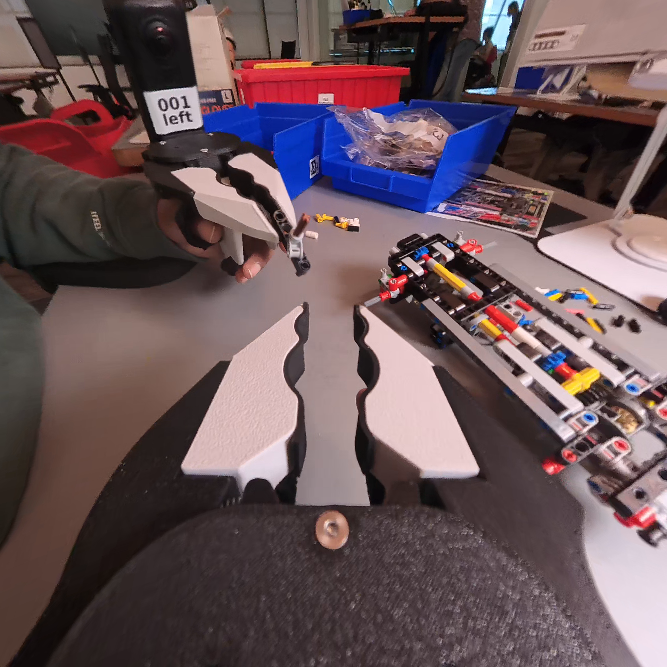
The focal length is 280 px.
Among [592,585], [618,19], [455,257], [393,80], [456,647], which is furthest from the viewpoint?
[393,80]

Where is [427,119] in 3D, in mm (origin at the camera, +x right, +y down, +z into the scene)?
(169, -384, 502)

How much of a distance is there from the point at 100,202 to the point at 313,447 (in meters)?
0.315

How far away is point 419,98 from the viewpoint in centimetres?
286.3

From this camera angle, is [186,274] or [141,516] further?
[186,274]

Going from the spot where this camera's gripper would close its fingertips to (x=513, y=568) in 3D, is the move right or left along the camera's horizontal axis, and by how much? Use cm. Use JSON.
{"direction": "right", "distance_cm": 2.9}

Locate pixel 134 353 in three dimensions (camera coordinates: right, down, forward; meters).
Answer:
(-0.172, 0.017, 0.243)

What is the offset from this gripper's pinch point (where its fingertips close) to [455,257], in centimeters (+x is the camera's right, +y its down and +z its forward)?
(10.4, -5.0, 8.6)

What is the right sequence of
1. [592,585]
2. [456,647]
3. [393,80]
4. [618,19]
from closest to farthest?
[456,647]
[592,585]
[618,19]
[393,80]

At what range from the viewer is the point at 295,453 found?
0.073 metres

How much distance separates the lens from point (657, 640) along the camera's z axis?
120mm

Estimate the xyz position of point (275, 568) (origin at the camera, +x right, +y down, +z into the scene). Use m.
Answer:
(-0.009, 0.038, 0.045)

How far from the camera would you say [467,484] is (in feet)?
0.198

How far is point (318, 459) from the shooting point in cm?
17.7

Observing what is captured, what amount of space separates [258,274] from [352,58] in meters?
6.009

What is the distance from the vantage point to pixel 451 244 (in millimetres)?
242

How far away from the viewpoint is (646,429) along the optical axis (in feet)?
0.495

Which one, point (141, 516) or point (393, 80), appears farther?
point (393, 80)

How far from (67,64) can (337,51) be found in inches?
158.57

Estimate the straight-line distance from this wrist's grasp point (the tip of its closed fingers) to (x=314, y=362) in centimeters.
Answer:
8.9

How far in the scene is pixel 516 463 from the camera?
0.212 ft

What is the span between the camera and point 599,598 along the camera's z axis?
0.425 feet

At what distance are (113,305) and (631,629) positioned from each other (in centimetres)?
42.6

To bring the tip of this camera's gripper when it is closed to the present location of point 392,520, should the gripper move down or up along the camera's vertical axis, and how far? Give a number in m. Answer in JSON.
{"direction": "down", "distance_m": 0.048}

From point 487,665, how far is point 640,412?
0.591ft

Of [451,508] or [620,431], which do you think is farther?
[620,431]

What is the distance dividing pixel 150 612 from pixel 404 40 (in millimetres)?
4758
